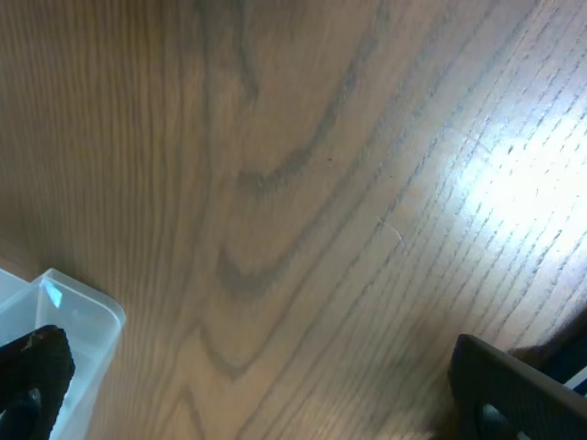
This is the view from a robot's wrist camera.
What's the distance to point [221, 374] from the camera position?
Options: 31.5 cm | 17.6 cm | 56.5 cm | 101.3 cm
31.5 cm
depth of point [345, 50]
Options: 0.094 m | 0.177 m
0.177 m
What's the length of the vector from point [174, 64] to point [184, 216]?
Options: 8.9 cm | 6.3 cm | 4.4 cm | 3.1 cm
8.9 cm
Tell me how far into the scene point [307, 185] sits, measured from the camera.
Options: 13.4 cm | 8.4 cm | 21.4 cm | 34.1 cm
21.4 cm
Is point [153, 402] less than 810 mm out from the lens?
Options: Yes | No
Yes
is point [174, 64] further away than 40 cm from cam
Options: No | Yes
No
